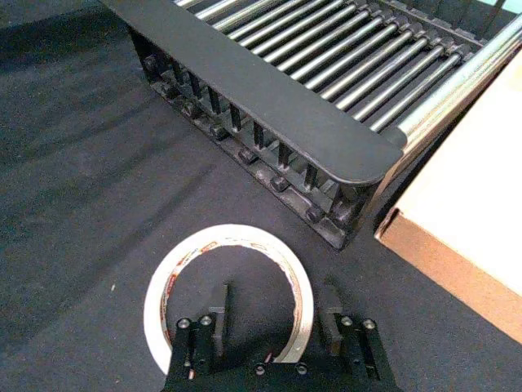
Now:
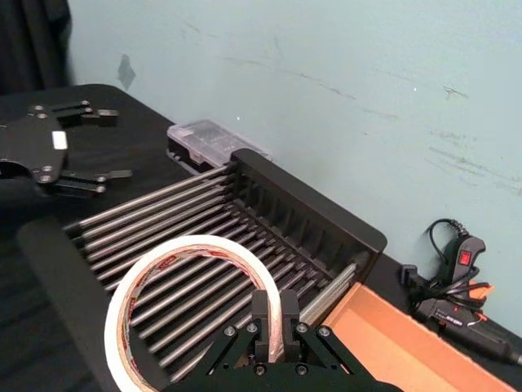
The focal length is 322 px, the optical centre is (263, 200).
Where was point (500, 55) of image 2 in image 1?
out of view
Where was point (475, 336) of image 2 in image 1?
out of view
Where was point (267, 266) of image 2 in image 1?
[392, 45]
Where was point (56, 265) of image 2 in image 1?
[153, 15]
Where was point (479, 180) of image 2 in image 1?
out of view
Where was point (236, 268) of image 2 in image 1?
[350, 53]
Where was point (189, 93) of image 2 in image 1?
out of view
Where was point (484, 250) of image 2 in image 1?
out of view
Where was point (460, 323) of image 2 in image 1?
out of view
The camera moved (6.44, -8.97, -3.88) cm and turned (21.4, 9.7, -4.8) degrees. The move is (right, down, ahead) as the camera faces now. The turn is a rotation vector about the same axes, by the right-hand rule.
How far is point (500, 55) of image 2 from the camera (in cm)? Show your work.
Same point in image 1: out of view, so can't triangulate
Depth ~ 28.3 cm
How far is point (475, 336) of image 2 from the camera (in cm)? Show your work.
Same point in image 1: out of view, so can't triangulate
Depth ~ 32.8 cm
